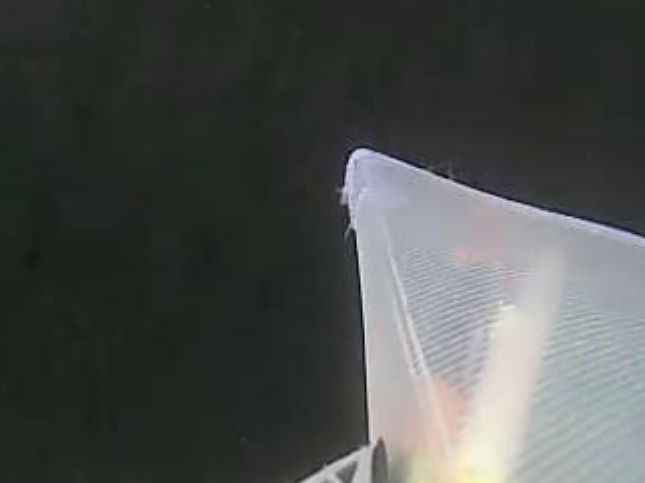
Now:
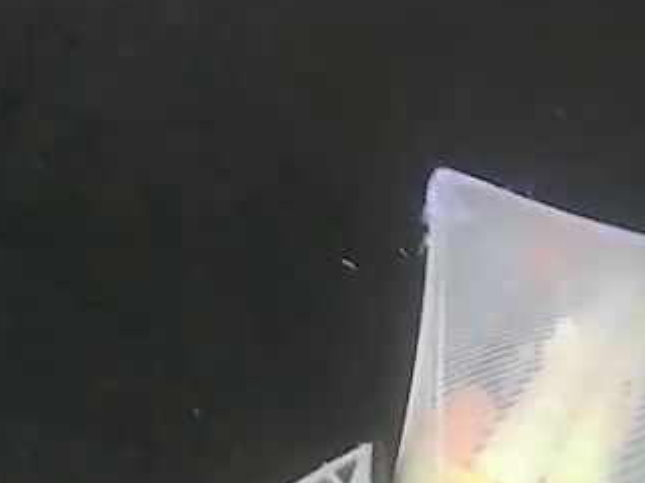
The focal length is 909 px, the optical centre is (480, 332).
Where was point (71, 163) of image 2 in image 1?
[121, 198]
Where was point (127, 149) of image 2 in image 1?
[173, 186]
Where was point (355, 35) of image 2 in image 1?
[384, 84]
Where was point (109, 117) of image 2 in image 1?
[157, 157]
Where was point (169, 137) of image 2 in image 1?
[211, 176]
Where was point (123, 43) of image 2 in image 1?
[171, 89]
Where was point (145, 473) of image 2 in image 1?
out of view
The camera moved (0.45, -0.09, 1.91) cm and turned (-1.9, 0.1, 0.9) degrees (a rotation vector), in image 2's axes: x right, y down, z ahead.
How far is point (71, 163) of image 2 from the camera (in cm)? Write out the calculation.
Match in image 1: (121, 198)
Lens distortion: small
Without the rotation = (121, 198) rotated by (1.9, -0.1, -0.9) degrees = (115, 173)
Parallax in x = 115 − 71 = 44 px
Pixels from centre = 115 − 480 = -365 px
Depth = (focal length × move right − pixels from centre × move ahead) / parallax = (909 × 0.45 − (-365) × 1.91) / 44 = (409.05 − (-697.15)) / 44 = 1106.2 / 44 = 25.1 cm
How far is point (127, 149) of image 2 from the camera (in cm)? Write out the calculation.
Match in image 1: (173, 186)
Lens distortion: small
Without the rotation = (173, 186) rotated by (1.9, -0.1, -0.9) degrees = (167, 160)
Parallax in x = 167 − 127 = 40 px
Pixels from centre = 167 − 480 = -313 px
Depth = (focal length × move right − pixels from centre × move ahead) / parallax = (909 × 0.45 − (-313) × 1.91) / 40 = (409.05 − (-597.83)) / 40 = 1006.88 / 40 = 25.2 cm
